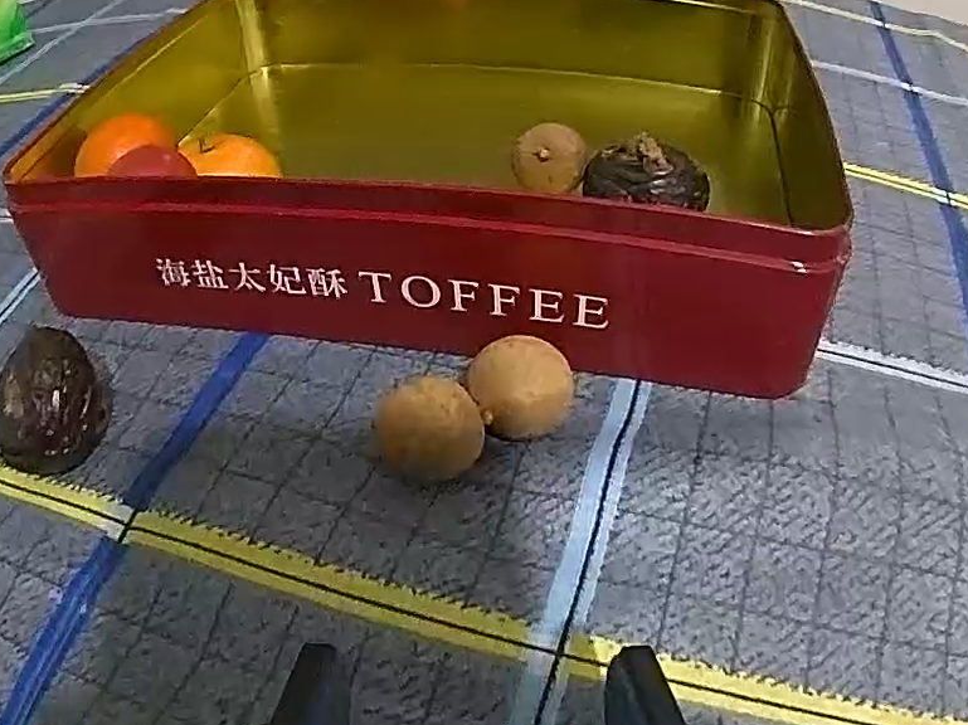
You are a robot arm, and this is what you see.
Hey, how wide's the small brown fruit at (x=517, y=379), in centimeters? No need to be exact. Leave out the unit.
2
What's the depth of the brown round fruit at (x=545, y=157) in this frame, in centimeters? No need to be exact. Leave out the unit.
22
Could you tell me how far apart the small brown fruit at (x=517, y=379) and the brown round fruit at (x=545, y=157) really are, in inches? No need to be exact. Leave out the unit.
4
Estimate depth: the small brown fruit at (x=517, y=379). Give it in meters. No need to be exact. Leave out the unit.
0.17
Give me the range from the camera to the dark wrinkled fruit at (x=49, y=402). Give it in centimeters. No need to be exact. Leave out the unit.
17
